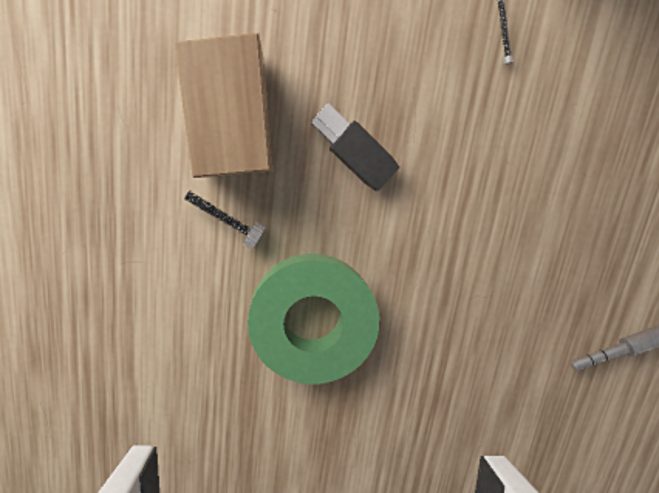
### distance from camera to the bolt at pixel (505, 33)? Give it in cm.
20.3cm

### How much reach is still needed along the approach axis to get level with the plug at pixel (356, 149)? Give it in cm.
10.5cm

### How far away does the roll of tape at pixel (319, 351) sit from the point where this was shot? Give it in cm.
23.6cm

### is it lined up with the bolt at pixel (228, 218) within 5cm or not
No

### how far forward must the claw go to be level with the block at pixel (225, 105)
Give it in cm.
7.6cm

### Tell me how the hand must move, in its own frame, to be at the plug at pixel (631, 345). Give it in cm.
18.1cm right, 0.5cm up, 11.2cm forward

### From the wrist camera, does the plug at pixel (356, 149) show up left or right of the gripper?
Right

